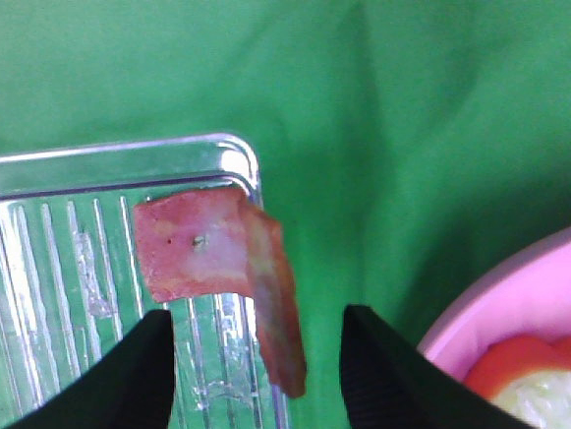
With respect to the gripper tips, the lateral displacement of the tray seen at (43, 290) is 0.089 m to the left.
For the fingertips to be even with the tray, the arm must advance 0.083 m.
